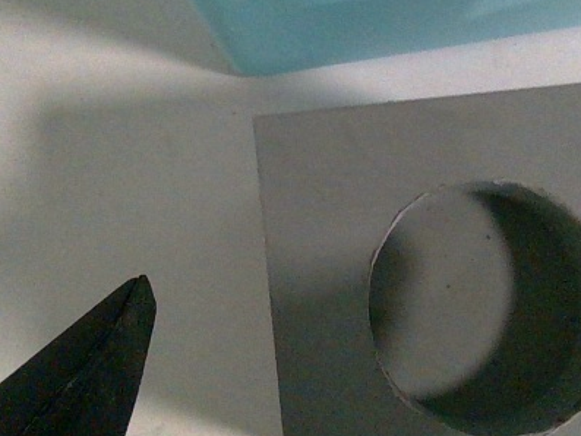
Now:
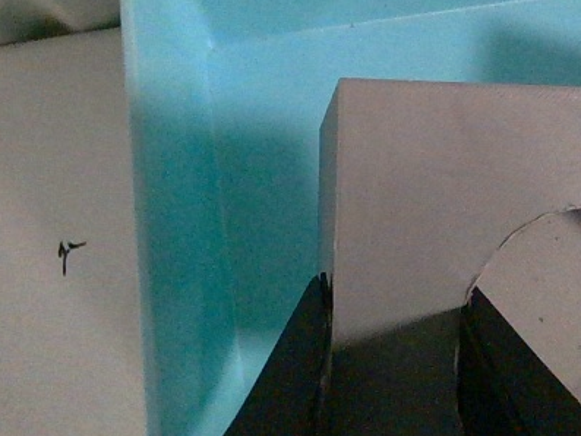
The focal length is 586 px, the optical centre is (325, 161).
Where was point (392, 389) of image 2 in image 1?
moved
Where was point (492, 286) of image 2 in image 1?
moved
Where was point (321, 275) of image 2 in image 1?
on the gripper
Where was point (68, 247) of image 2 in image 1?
out of view
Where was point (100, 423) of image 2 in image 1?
out of view
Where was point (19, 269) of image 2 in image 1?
out of view
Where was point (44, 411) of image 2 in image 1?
out of view
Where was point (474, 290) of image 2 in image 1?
on the gripper
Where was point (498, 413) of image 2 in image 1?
on the gripper
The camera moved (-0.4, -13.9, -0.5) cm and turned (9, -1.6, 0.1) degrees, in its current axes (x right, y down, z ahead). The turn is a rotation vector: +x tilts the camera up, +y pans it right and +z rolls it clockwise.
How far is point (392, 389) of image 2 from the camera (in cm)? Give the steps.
Match in image 1: it moved, so can't triangulate
Depth ≈ 8.9 cm
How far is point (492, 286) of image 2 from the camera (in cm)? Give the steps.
Match in image 1: it moved, so can't triangulate
Depth ≈ 10.4 cm
